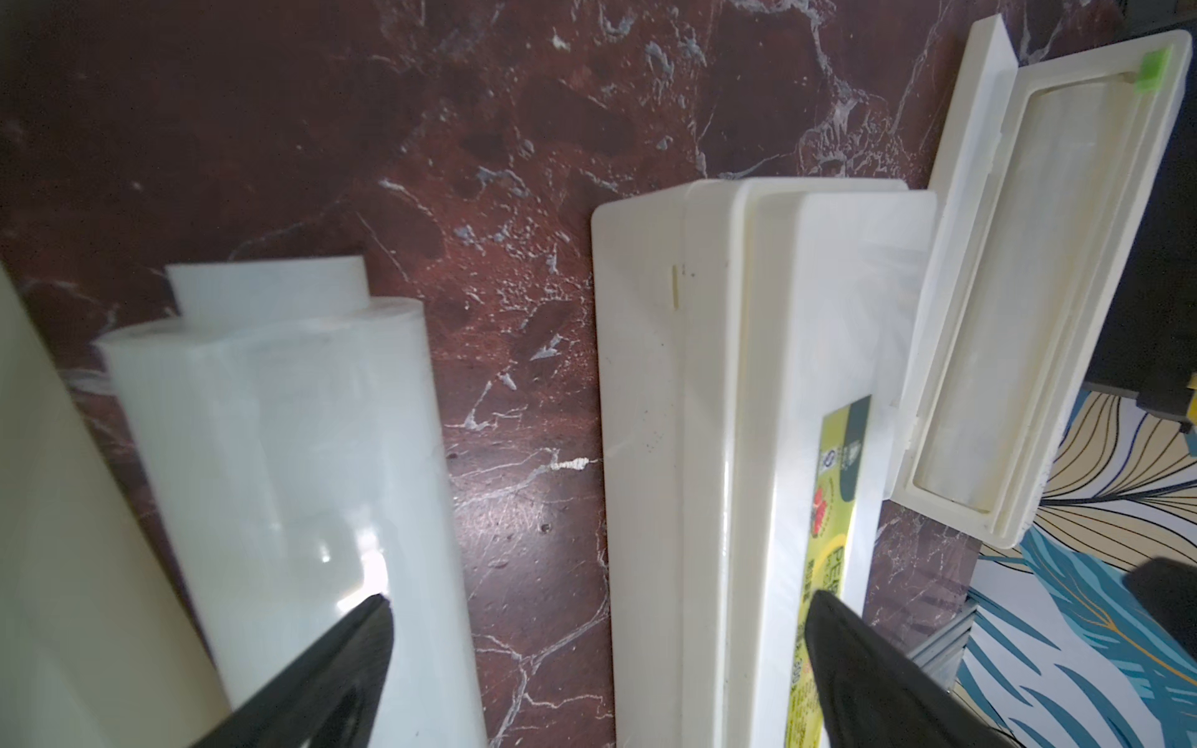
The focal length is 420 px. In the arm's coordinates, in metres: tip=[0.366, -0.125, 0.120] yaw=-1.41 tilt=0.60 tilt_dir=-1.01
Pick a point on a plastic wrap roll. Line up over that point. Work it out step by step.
Plastic wrap roll: at (276, 393)
Where the gripper would land: (470, 449)
Gap right in the picture ≈ -0.054 m
Gap up in the picture ≈ 0.047 m
Picture right, in the arm's axes = (cos(yaw), sin(yaw)) = (cos(-1.41), sin(-1.41)) = (0.160, -0.987)
Picture up, in the arm's axes = (-sin(yaw), cos(yaw)) = (0.987, 0.160)
Move = gap right × picture right + gap up × picture up = -0.054 × (0.160, -0.987) + 0.047 × (0.987, 0.160) = (0.038, 0.061) m
Goal = tip + move = (0.366, -0.125) + (0.038, 0.061) = (0.404, -0.064) m
Distance to move = √(0.038² + 0.061²) = 0.072 m
Lined up before the move (within 0.02 m)? 0.072 ≥ 0.02, so no
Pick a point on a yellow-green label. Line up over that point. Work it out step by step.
Yellow-green label: at (841, 440)
Where the gripper would land: (470, 449)
Gap right in the picture ≈ 0.095 m
Gap up in the picture ≈ 0.017 m
Picture right, in the arm's axes = (cos(yaw), sin(yaw)) = (cos(-1.41), sin(-1.41)) = (0.160, -0.987)
Picture up, in the arm's axes = (-sin(yaw), cos(yaw)) = (0.987, 0.160)
Move = gap right × picture right + gap up × picture up = 0.095 × (0.160, -0.987) + 0.017 × (0.987, 0.160) = (0.032, -0.091) m
Goal = tip + move = (0.366, -0.125) + (0.032, -0.091) = (0.398, -0.216) m
Distance to move = √(0.032² + (-0.091)²) = 0.096 m
Lined up before the move (within 0.02 m)? 0.096 ≥ 0.02, so no
